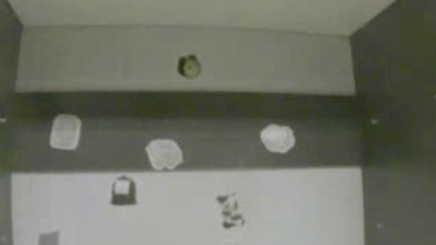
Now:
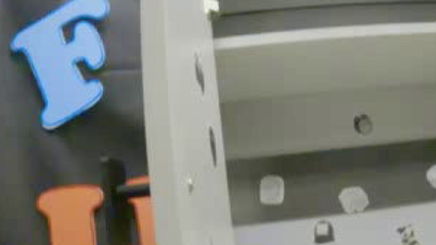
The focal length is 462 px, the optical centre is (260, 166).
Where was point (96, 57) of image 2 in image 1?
out of view
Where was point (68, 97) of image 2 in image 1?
out of view
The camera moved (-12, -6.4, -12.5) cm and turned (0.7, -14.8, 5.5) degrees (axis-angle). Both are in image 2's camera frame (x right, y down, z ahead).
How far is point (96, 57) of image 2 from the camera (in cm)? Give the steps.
Same point in image 1: out of view, so can't triangulate
Estimated depth ≈ 98.3 cm
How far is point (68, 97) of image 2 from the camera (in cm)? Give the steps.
Same point in image 1: out of view, so can't triangulate
Estimated depth ≈ 97.7 cm
